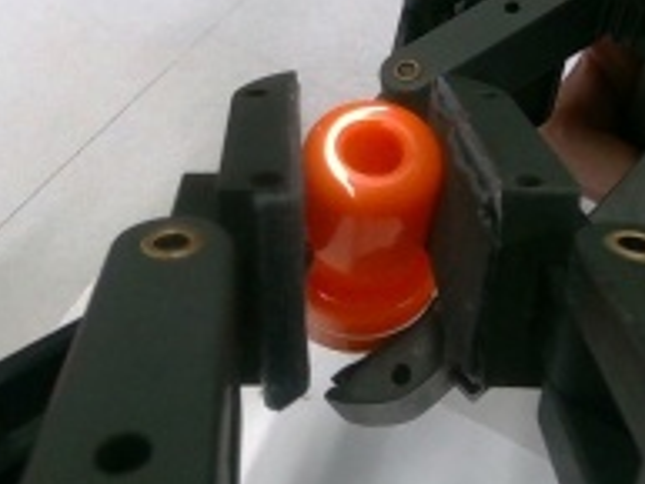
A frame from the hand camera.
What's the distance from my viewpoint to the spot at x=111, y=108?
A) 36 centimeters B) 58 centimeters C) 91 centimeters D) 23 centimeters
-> D) 23 centimeters
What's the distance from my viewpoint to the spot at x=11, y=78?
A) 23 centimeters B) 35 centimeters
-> A) 23 centimeters
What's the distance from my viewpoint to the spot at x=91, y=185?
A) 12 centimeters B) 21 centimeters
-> B) 21 centimeters
